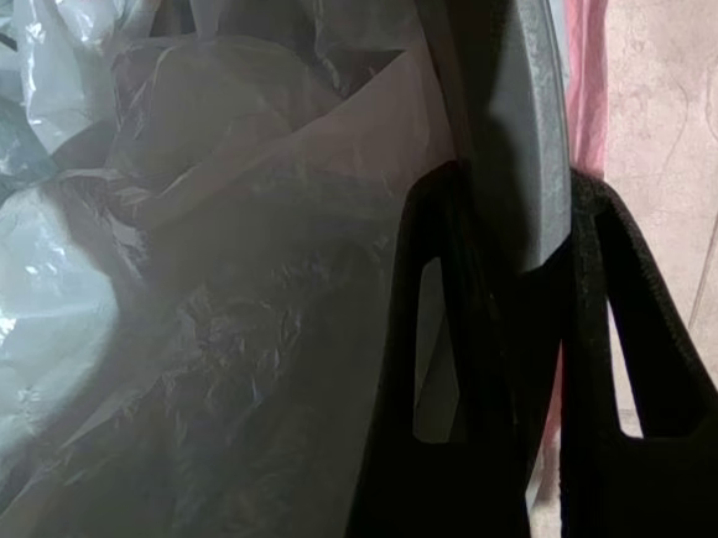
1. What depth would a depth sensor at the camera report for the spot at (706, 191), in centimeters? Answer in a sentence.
From the lens, the spot at (706, 191) is about 40.1 centimeters away.
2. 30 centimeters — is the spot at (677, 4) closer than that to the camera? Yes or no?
No.
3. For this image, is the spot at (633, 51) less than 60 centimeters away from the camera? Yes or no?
Yes.
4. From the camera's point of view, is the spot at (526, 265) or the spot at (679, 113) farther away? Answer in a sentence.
From the camera's viewpoint, the farther of the spot at (679, 113) and the spot at (526, 265) is the spot at (679, 113).
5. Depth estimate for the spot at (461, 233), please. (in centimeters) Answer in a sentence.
The spot at (461, 233) has a depth from the camera of 9.4 centimeters.
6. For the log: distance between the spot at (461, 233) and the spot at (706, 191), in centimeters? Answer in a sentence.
The distance of the spot at (461, 233) from the spot at (706, 191) is about 35.4 centimeters.
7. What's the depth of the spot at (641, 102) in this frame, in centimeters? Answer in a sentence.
The range from the camera to the spot at (641, 102) is 38.2 centimeters.
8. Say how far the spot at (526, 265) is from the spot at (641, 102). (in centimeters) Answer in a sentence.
The spot at (526, 265) and the spot at (641, 102) sit about 32.5 centimeters from each other.
